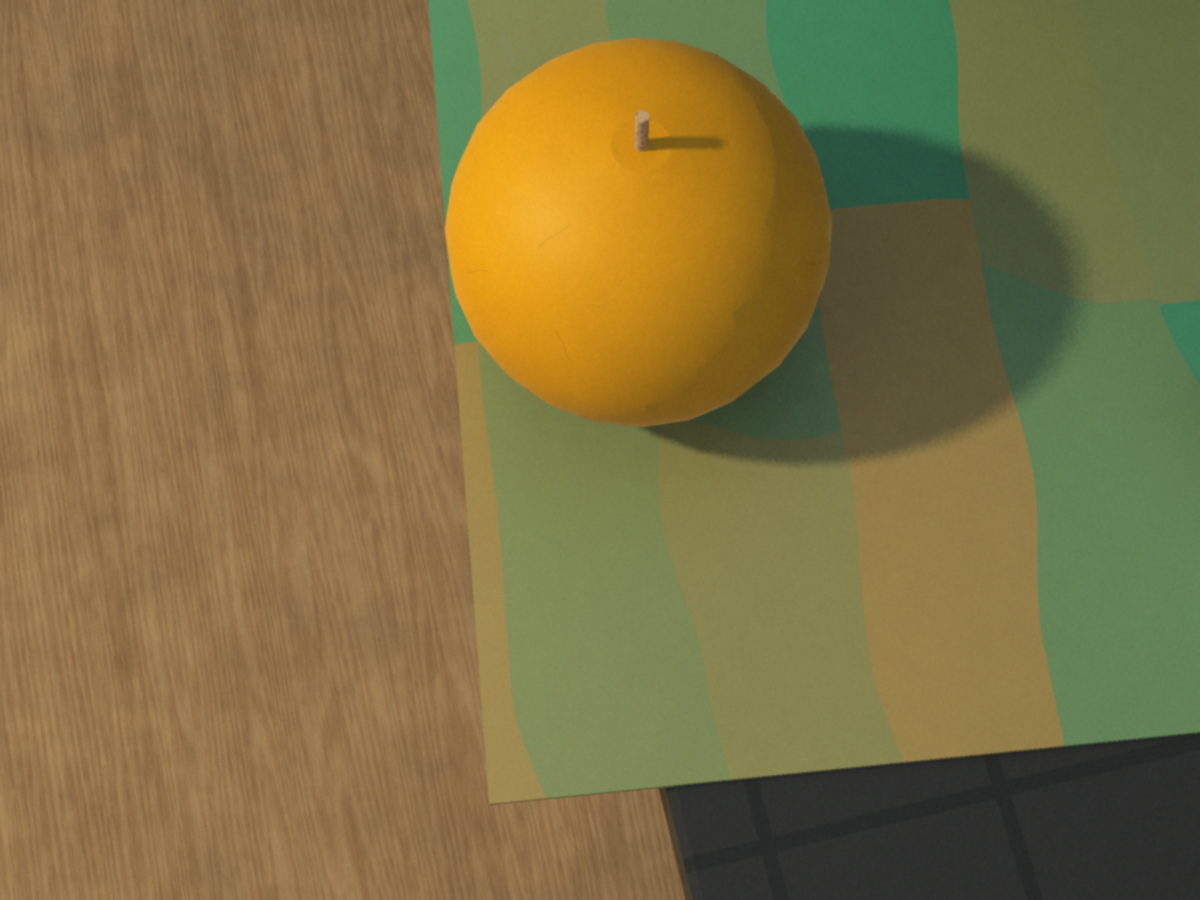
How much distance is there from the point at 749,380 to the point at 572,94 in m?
0.065

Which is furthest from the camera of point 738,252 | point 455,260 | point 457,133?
point 457,133

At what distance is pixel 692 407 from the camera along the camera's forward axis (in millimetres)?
322

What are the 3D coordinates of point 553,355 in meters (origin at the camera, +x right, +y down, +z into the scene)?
(-0.009, -0.018, 0.310)

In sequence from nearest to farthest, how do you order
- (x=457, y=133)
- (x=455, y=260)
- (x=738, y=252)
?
(x=738, y=252) → (x=455, y=260) → (x=457, y=133)

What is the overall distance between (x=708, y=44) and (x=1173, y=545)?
155 millimetres

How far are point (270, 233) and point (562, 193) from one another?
111.8 centimetres

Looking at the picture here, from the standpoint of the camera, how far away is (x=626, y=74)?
1.011 ft

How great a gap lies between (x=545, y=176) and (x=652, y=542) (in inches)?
3.42

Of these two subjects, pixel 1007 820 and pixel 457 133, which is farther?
pixel 457 133

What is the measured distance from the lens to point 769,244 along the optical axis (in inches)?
12.00

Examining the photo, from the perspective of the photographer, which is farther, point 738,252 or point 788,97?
point 788,97

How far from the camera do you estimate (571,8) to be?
393 mm

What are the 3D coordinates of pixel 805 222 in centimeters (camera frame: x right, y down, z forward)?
(3.9, -4.3, 31.1)

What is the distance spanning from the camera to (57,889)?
1.202 metres

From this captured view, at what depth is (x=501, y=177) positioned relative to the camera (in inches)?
12.10

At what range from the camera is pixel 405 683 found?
1.251 m

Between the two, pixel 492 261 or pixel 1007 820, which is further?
pixel 1007 820

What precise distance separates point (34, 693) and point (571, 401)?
1.037 metres

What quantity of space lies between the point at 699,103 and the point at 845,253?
78 millimetres

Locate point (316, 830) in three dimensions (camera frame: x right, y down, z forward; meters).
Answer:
(-0.208, 0.279, 1.215)

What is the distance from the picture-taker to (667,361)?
1.008 feet

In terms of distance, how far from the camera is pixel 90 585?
1278 millimetres
